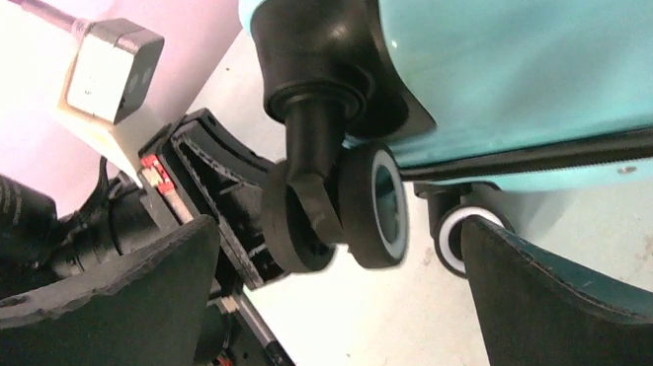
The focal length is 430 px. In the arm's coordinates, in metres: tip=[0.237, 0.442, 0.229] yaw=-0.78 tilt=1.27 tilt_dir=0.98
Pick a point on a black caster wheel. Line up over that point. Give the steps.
Black caster wheel: pixel (448, 227)
Where the gripper would land: (395, 243)
Gap right in the picture ≈ -0.016 m, ignoring height (the point only appears right of the landing spot because of the viewpoint)
Gap up in the picture ≈ 0.030 m
Picture right, in the arm's axes = (cos(yaw), sin(yaw)) = (cos(-0.78), sin(-0.78)) = (0.711, -0.703)
Picture up, in the arm's axes = (-sin(yaw), cos(yaw)) = (0.703, 0.711)
Move = gap right * picture right + gap up * picture up = -0.016 * (0.711, -0.703) + 0.030 * (0.703, 0.711) = (0.010, 0.033) m
New position = tip + move = (0.237, 0.442) + (0.010, 0.033) = (0.247, 0.475) m
Length of the move = sqrt(0.010^2 + 0.033^2) = 0.034 m
Lined up before the move (within 0.02 m)? 0.034 >= 0.02, so no
